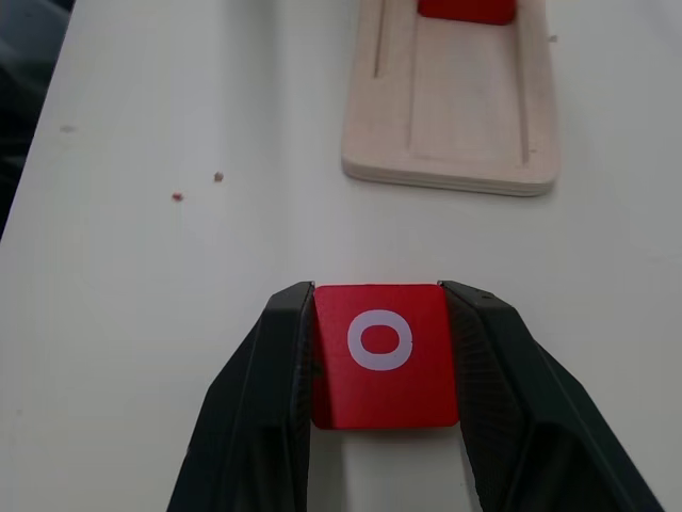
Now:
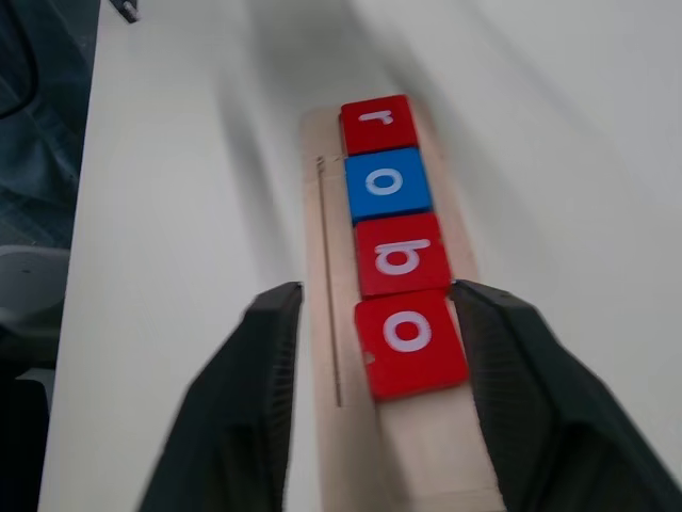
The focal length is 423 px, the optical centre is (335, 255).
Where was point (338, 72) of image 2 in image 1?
out of view
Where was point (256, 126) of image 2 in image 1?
out of view
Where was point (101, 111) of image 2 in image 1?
out of view
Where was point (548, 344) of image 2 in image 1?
on the gripper
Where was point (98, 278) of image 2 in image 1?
out of view
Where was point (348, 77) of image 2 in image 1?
out of view
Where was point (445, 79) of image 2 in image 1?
out of view
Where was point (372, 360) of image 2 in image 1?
moved
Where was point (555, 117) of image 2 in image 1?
out of view
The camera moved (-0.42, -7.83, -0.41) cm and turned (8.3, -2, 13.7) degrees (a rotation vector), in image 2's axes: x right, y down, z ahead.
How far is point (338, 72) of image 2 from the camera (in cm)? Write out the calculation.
Same point in image 1: out of view, so can't triangulate
Depth: about 22.1 cm
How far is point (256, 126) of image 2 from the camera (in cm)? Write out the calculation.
Same point in image 1: out of view, so can't triangulate
Depth: about 20.9 cm
